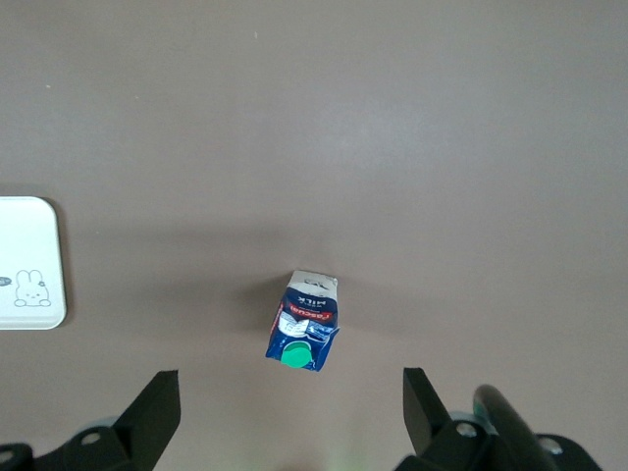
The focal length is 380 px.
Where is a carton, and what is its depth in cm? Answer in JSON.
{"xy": [305, 335], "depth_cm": 43.2}
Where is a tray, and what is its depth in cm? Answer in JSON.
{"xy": [29, 235], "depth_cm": 61.1}
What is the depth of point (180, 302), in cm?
63.3
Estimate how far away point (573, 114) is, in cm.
58.1
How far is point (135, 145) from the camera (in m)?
0.591
